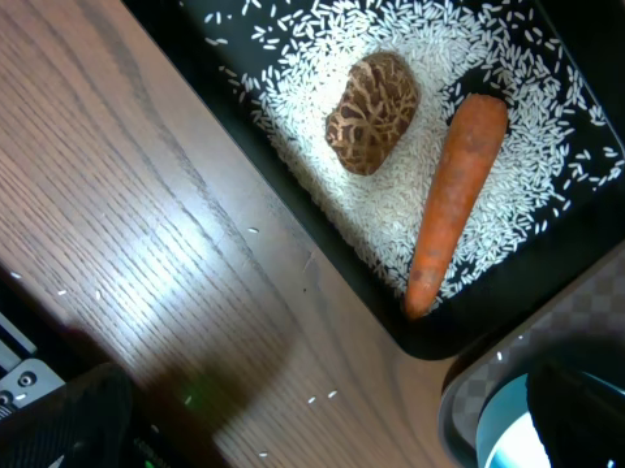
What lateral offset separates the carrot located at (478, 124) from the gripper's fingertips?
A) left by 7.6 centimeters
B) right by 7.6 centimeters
B) right by 7.6 centimeters
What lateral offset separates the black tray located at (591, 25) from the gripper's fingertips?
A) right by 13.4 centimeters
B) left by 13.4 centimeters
A) right by 13.4 centimeters
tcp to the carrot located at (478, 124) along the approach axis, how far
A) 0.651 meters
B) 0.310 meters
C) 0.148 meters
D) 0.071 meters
C) 0.148 meters
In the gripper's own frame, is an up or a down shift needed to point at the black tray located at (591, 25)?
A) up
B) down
A) up
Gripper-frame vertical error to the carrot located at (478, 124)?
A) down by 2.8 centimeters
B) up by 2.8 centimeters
B) up by 2.8 centimeters
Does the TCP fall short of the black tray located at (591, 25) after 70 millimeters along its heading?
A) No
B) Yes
B) Yes
